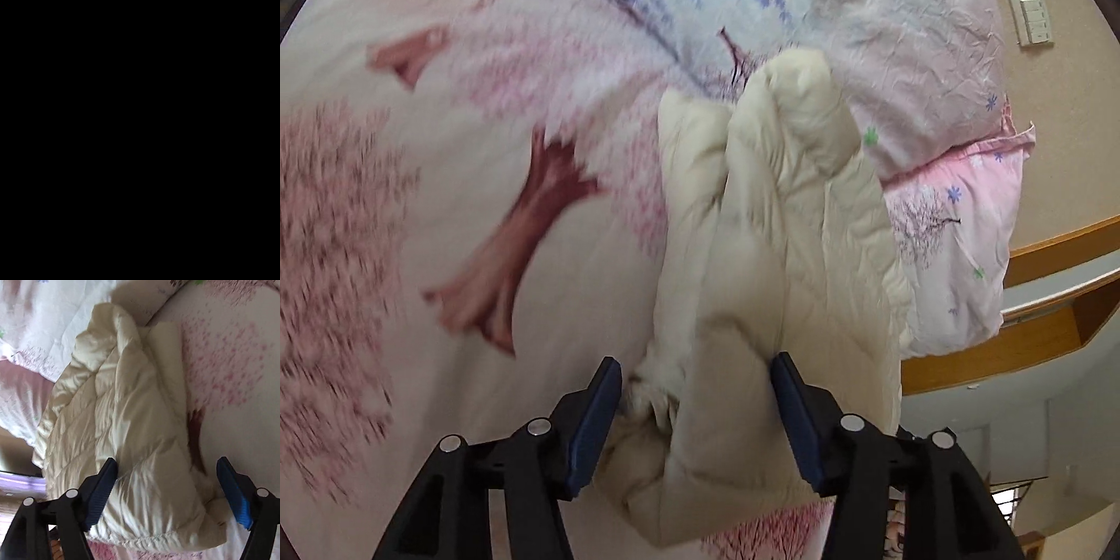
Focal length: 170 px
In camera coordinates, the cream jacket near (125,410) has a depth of 120 mm.
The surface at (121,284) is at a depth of 144 mm.
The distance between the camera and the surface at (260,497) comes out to 59 mm.
